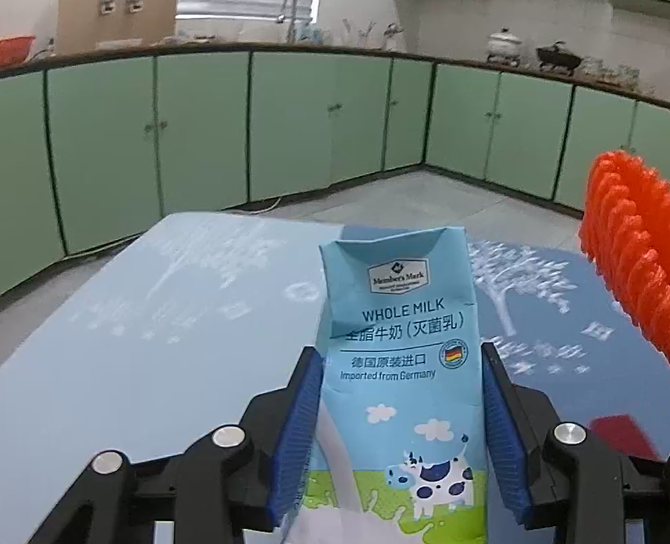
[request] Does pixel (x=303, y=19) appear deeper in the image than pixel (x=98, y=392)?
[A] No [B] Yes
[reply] [B] Yes
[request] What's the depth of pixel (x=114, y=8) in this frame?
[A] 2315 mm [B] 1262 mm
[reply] [B] 1262 mm
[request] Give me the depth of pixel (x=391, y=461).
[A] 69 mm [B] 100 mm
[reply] [B] 100 mm
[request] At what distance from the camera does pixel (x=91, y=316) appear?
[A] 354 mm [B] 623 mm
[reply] [A] 354 mm
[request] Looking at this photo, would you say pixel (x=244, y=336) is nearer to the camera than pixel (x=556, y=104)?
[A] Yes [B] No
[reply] [A] Yes
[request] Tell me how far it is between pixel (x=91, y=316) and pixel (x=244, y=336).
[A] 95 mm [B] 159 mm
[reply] [B] 159 mm
